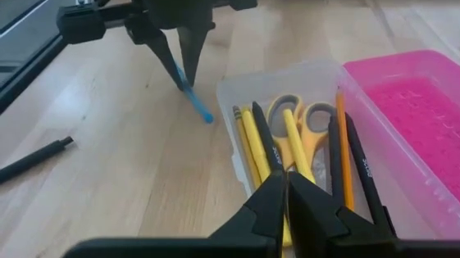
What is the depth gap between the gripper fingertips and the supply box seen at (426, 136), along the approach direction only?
156 millimetres from the fingertips.
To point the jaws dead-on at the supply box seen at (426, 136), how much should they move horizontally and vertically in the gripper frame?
Move the gripper 154 millimetres right and 32 millimetres down.
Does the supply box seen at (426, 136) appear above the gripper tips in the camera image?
Yes.
